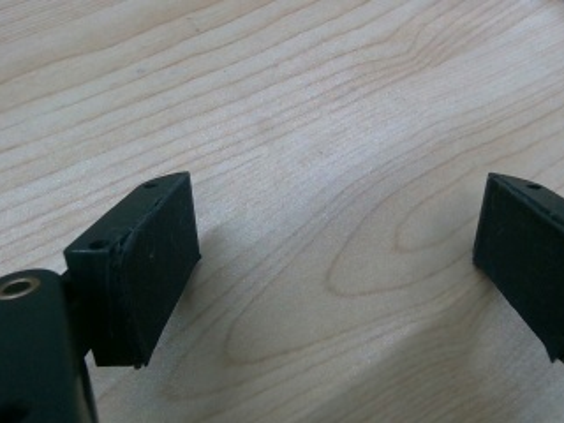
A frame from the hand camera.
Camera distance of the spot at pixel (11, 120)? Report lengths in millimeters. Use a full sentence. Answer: The spot at pixel (11, 120) lies at roughly 126 mm from the camera.
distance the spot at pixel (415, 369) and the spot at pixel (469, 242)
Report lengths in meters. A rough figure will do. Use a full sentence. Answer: The estimated distance from the spot at pixel (469, 242) to the spot at pixel (415, 369) is 0.04 m.
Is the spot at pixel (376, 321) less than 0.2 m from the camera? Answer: Yes
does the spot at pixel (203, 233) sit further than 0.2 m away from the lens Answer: No
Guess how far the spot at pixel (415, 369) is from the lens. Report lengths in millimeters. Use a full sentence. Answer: From where the picture was taken, the spot at pixel (415, 369) is about 89 mm away.
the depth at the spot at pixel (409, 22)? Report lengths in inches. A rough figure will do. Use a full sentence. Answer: The range from the camera to the spot at pixel (409, 22) is 5 in.
